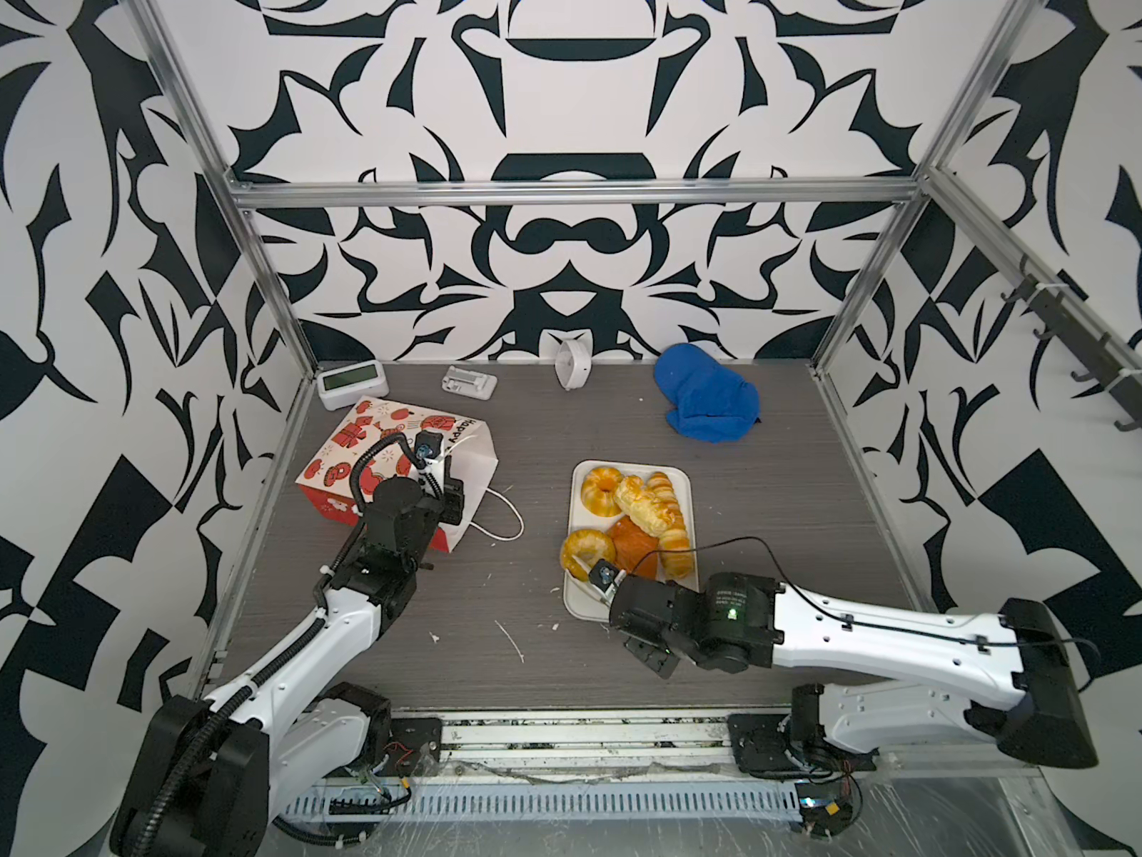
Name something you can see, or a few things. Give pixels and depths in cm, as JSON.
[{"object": "yellow fake bread bun", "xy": [602, 488], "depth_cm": 97.9}, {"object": "white digital clock", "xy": [342, 386], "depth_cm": 112.2}, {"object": "blue cap", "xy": [713, 403], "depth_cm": 114.1}, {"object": "aluminium frame base rail", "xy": [522, 769], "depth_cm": 74.1}]
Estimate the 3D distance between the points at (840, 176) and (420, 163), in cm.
73.2
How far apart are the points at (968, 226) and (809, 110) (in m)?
0.301
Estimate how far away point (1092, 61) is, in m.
0.669
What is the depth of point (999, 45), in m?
0.771
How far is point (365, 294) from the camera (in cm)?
113.5
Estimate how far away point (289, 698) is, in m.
0.471
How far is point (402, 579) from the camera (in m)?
0.632
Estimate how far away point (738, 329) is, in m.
1.214
